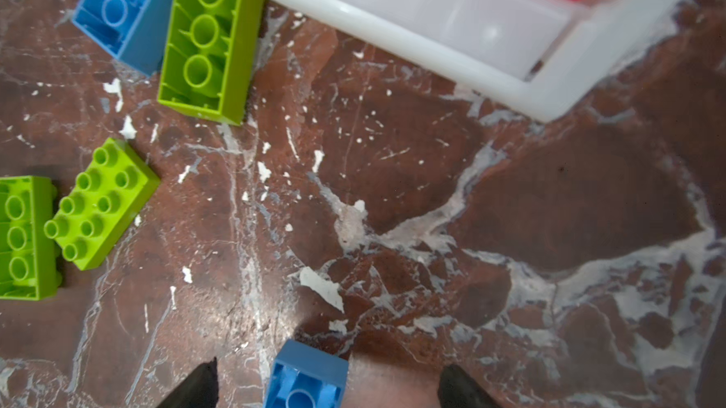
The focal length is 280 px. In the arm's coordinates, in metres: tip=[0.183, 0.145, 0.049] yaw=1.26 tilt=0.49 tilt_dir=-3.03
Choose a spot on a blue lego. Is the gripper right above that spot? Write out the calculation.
Blue lego: pixel (303, 400)
Spot straight below the gripper: (339, 325)
Offset right in the image ≈ -0.013 m
Offset up in the image ≈ -0.024 m
Image right, in the arm's axes = (cos(yaw), sin(yaw)) = (cos(1.26), sin(1.26)) = (0.306, 0.952)
Image up, in the arm's axes = (-sin(yaw), cos(yaw)) = (-0.952, 0.306)
Move = offset right · image right + offset up · image up = -0.013 · (0.306, 0.952) + (-0.024) · (-0.952, 0.306) = (0.019, -0.020) m
Target = tip + move = (0.183, 0.145) + (0.019, -0.020) = (0.202, 0.125) m
Length of the move = √(0.019² + (-0.020)²) = 0.028 m
Lined up (within 0.02 m)? 0.028 ≥ 0.02, so no
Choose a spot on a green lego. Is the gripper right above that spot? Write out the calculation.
Green lego: pixel (215, 14)
Spot straight below the gripper: (339, 325)
Offset right in the image ≈ -0.051 m
Offset up in the image ≈ 0.133 m
Image right, in the arm's axes = (cos(yaw), sin(yaw)) = (cos(1.26), sin(1.26)) = (0.306, 0.952)
Image up, in the arm's axes = (-sin(yaw), cos(yaw)) = (-0.952, 0.306)
Move = offset right · image right + offset up · image up = -0.051 · (0.306, 0.952) + 0.133 · (-0.952, 0.306) = (-0.142, -0.008) m
Target = tip + move = (0.183, 0.145) + (-0.142, -0.008) = (0.041, 0.137) m
Length of the move = √((-0.142)² + (-0.008)²) = 0.142 m
Lined up (within 0.02 m)? 0.142 ≥ 0.02, so no
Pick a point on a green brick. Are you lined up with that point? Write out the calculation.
Green brick: pixel (27, 279)
Spot straight below the gripper: (339, 325)
Offset right in the image ≈ -0.176 m
Offset up in the image ≈ 0.016 m
Image right, in the arm's axes = (cos(yaw), sin(yaw)) = (cos(1.26), sin(1.26)) = (0.306, 0.952)
Image up, in the arm's axes = (-sin(yaw), cos(yaw)) = (-0.952, 0.306)
Move = offset right · image right + offset up · image up = -0.176 · (0.306, 0.952) + 0.016 · (-0.952, 0.306) = (-0.069, -0.163) m
Target = tip + move = (0.183, 0.145) + (-0.069, -0.163) = (0.114, -0.018) m
Length of the move = √((-0.069)² + (-0.163)²) = 0.177 m
Lined up (within 0.02 m)? 0.177 ≥ 0.02, so no
